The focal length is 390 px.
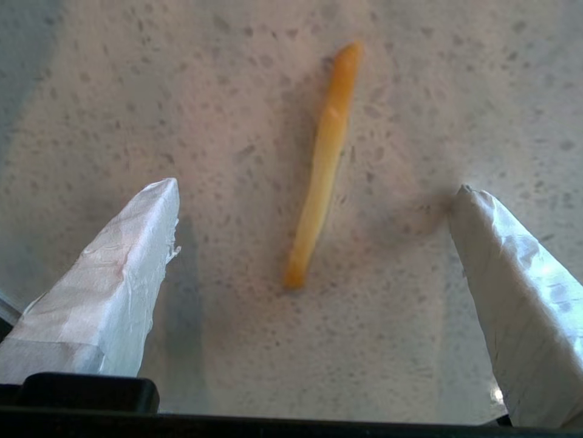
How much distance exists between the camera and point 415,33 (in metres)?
0.092

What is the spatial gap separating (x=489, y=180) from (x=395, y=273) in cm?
3.9

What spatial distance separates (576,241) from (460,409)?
79 mm

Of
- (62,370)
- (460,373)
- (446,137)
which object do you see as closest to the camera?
(62,370)

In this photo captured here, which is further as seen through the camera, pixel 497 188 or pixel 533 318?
pixel 497 188

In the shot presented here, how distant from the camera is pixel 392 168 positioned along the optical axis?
4.31 inches

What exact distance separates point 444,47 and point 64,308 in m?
0.100

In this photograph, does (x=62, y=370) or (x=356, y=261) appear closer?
(x=62, y=370)

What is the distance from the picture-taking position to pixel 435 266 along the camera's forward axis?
0.123 m

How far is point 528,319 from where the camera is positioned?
0.079m

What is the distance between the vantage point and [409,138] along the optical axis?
105 millimetres

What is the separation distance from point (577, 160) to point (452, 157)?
31 mm

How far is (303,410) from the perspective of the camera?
16.3cm

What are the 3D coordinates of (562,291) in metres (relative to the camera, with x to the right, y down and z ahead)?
(0.054, 0.014, 0.080)

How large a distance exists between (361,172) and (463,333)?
0.225 ft

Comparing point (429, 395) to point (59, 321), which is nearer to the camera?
point (59, 321)

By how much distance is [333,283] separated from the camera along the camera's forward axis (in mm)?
130

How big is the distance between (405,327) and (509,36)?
0.298ft

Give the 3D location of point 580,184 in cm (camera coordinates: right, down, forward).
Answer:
(7.7, -0.9, 10.6)

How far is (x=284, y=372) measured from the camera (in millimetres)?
153

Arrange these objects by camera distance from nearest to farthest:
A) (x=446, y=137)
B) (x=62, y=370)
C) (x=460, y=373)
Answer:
1. (x=62, y=370)
2. (x=446, y=137)
3. (x=460, y=373)

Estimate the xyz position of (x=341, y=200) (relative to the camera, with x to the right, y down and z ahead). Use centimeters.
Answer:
(1.5, -0.6, 11.6)

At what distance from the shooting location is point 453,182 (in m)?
0.109
